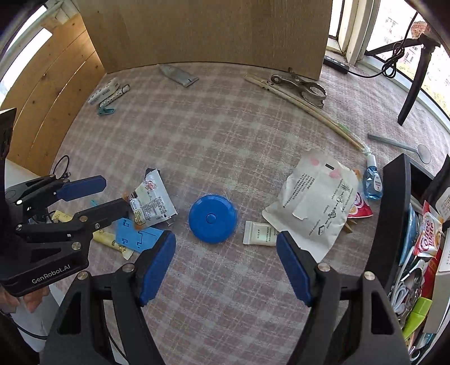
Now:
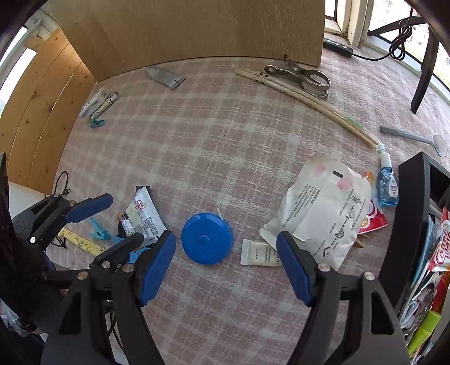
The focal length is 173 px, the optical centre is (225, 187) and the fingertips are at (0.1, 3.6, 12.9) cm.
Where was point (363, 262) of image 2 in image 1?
[352, 247]
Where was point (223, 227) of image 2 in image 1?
[229, 208]
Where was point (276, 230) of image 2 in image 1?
[277, 213]
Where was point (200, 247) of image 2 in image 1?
[207, 226]
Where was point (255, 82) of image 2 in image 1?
[261, 88]
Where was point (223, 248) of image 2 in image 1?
[227, 228]
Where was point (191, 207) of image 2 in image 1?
[198, 191]
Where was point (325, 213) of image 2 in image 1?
[319, 197]
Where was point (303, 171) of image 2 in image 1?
[300, 164]
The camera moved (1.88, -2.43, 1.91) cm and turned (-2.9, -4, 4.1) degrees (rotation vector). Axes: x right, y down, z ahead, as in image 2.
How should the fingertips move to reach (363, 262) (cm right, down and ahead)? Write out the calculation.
In image 1: (352, 247)
Lens distortion: too large to triangulate
Depth ≈ 11.6 cm
Right of the camera ≈ 13.4 cm
Down from the camera ≈ 7.4 cm
Offset = (right, down, depth) - fingertips = (13.4, 7.4, 11.6) - (0.1, 3.6, 12.9) = (13.3, 3.8, -1.3) cm
Between the fingers? no
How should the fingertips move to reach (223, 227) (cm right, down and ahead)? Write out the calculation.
In image 1: (229, 208)
Lens distortion: small
With the camera's turn undone = (229, 208) rotated by (2.9, 4, -4.1) degrees = (242, 198)
Parallax in y = 198 - 227 = -29 px
Pixels from centre = 198 - 187 = 11 px
Depth = (focal length * move down - pixels from centre * move ahead) / parallax = (173 * (-2.43) - 11 * 1.91) / (-29) = (-420.39 - 21.01) / (-29) = -441.4 / (-29) = 15.2 cm
Right of the camera = (x - centre x) * depth / focal length = (223 - 225) * 15.2 / 173 = -0.2 cm
Down from the camera = (y - centre y) * depth / focal length = (227 - 187) * 15.2 / 173 = 3.5 cm
Offset = (right, down, depth) - fingertips = (-0.2, 3.5, 15.2) - (0.1, 3.6, 12.9) = (-0.3, -0.1, 2.3) cm
Between the fingers? no
